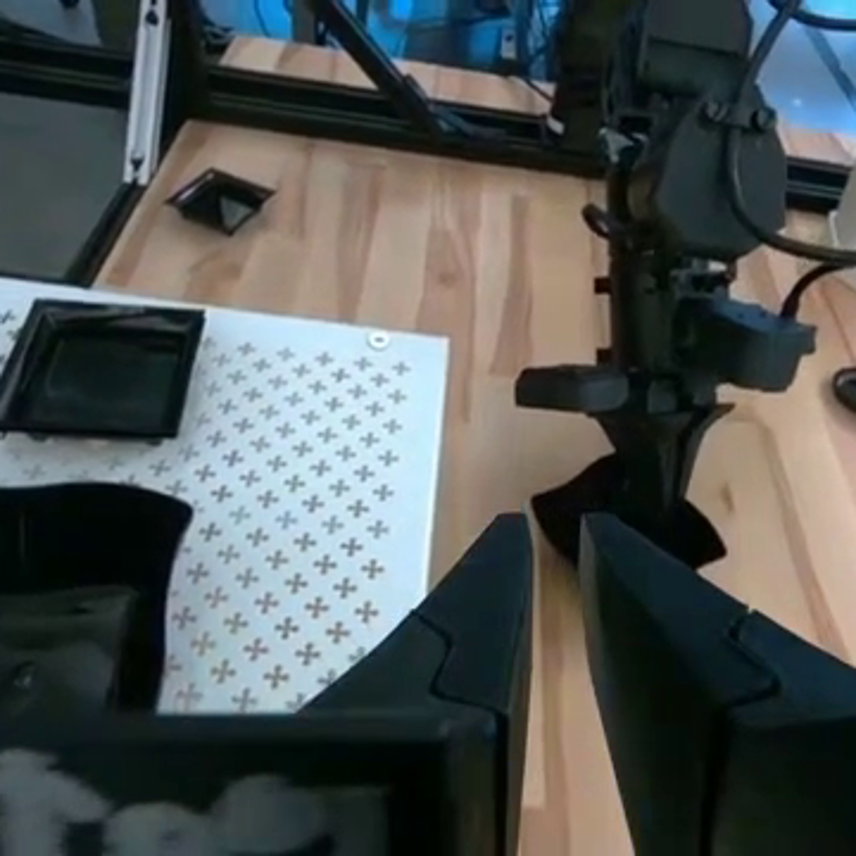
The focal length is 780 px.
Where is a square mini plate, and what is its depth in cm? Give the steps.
Pixel: (103, 357)
Edges: (5, 364), (190, 377)
Apparent size = sqrt((190 - 5)^2 + (377 - 364)^2) = 185 px
Real size: about 6.3 cm
Distance from the camera = focal length * real size / apparent size = 780 * 6.3 / 185 = 26.6 cm
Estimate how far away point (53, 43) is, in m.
0.727
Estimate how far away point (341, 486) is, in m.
0.283
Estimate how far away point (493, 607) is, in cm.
7.5
